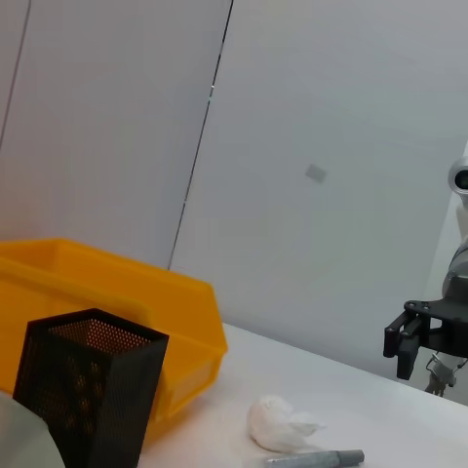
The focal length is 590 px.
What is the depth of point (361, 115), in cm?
89.9
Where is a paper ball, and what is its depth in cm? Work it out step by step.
Pixel: (278, 424)
Opposite edges: (249, 408), (306, 443)
Size in pixels = √((306 − 249)² + (443 − 408)²) = 67 px
Physical size ≈ 6.6 cm
Depth = focal length × physical size ÷ size in pixels = 590 × 6.6 ÷ 67 = 58.1 cm
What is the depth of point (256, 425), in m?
0.59
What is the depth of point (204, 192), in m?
0.97
